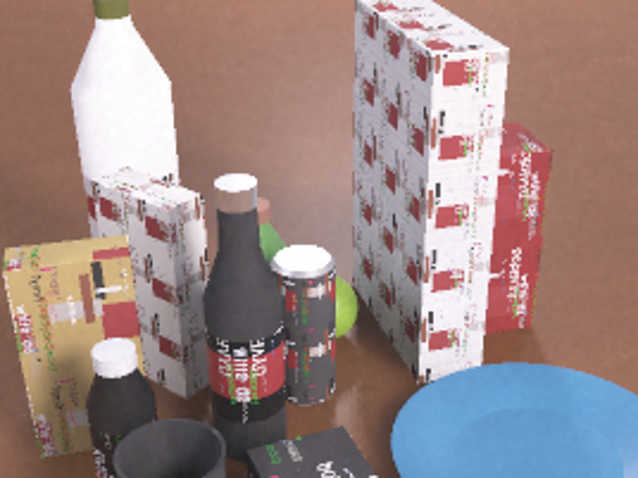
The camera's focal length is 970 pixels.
| the spot at [220, 267] / the spot at [13, 36] distance (centimetres) | 134.2 |
| the spot at [308, 281] distance from lens (centimetres) | 77.8 |
| the can at [308, 322] distance from the box at [424, 177] (centimetres) | 15.1 |
| camera-nearest of the can at [308, 322] and the spot at [210, 462] | spot at [210, 462] |
| range the spot at [227, 350] to the bottle at [244, 326] (centimetres) | 2.6 |
